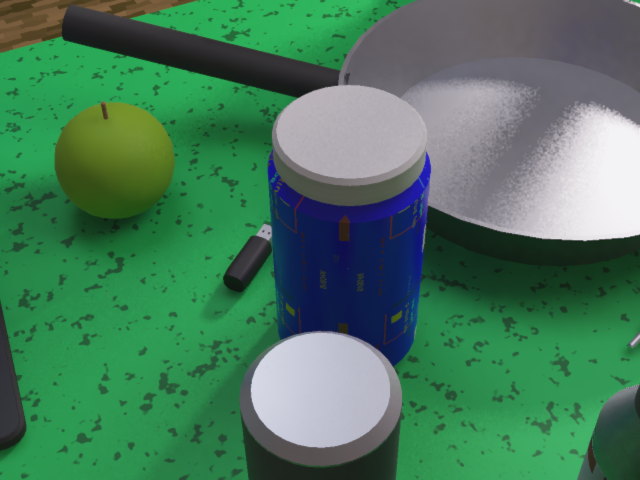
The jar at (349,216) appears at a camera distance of 16 inches.
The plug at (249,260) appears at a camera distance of 21 inches.
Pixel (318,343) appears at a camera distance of 13 inches.
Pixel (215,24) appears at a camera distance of 28 inches.
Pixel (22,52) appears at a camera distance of 27 inches.
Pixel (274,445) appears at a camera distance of 12 inches.
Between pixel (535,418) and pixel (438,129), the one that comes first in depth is pixel (535,418).
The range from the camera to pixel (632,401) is 14 inches.
